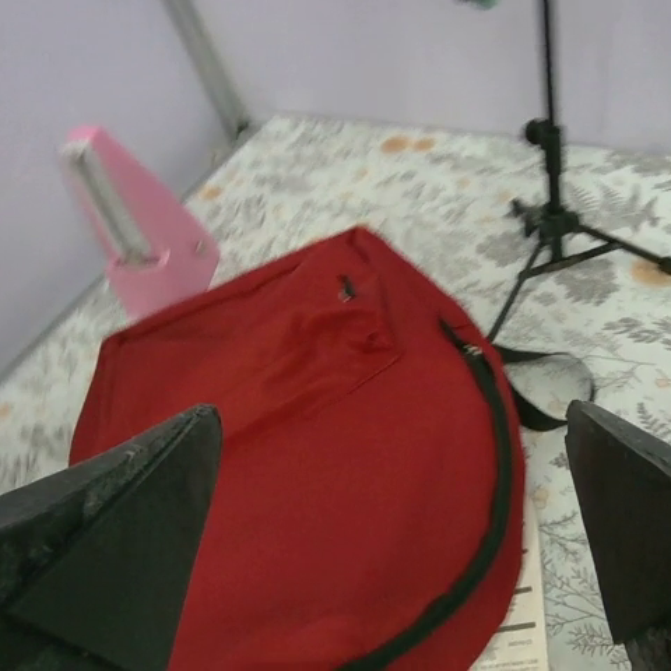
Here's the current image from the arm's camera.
The white sheet at x=523, y=614 lies roughly 30 cm from the fingertips.
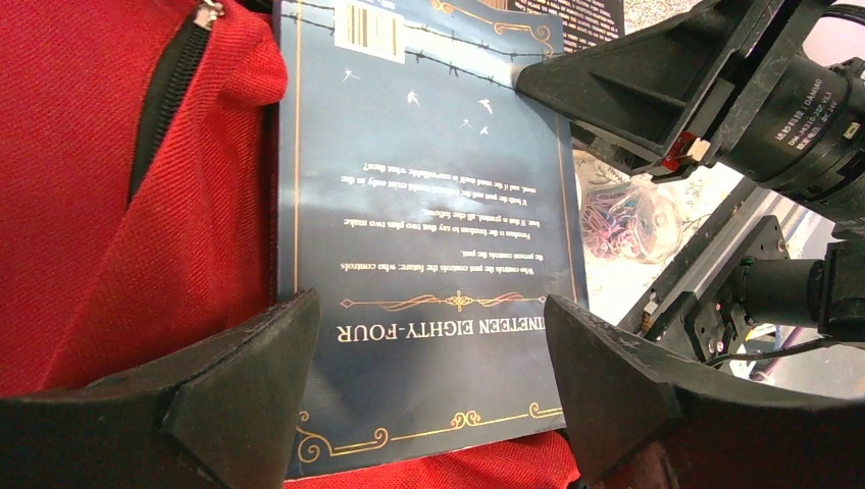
The blue book at x=428, y=183 lies roughly 6 cm from the fingertips.
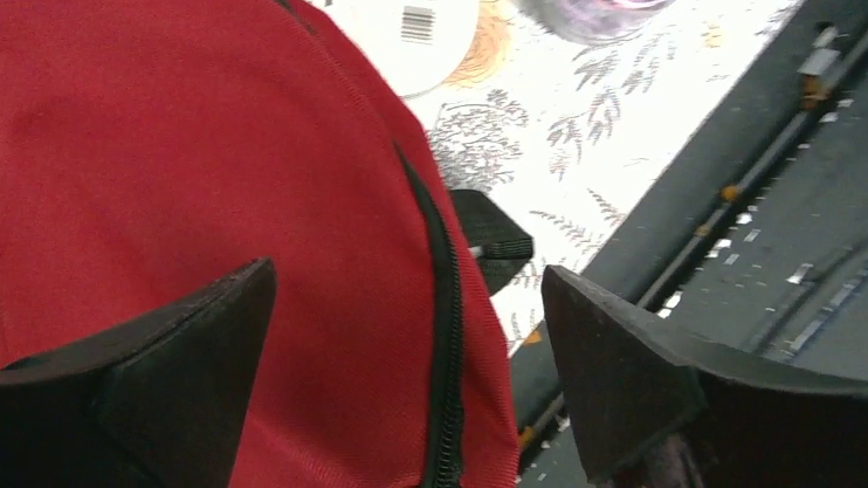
The red fabric at x=146, y=137 lies roughly 10 cm from the fingertips.
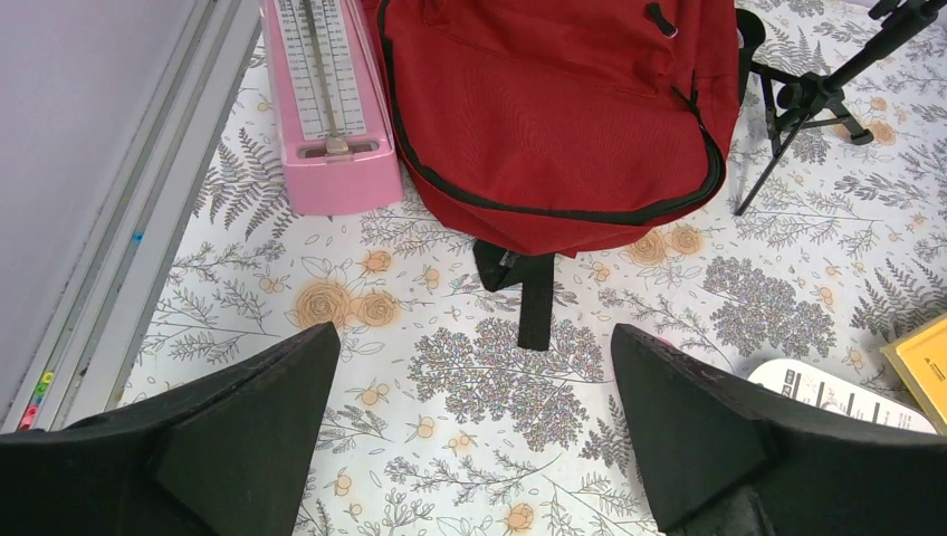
The pink metronome at x=329, y=101 lies roughly 22 cm from the fingertips.
